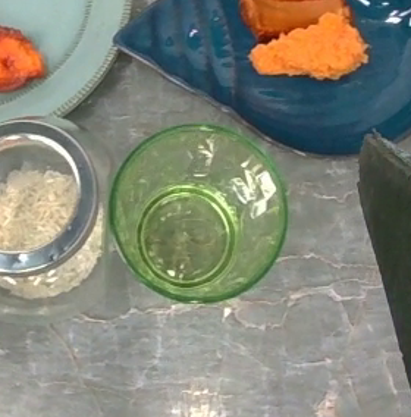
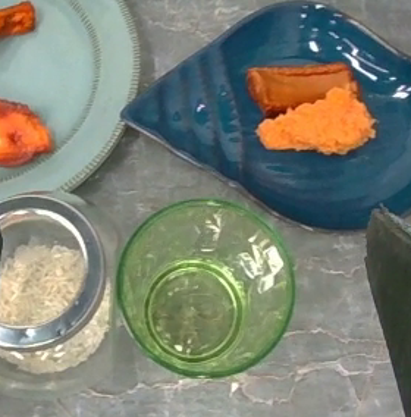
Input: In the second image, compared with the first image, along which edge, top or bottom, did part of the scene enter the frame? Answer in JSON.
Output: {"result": "top"}
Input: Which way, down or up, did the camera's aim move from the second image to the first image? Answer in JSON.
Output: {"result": "down"}
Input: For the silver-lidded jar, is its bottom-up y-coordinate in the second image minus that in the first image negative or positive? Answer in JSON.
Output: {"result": "negative"}
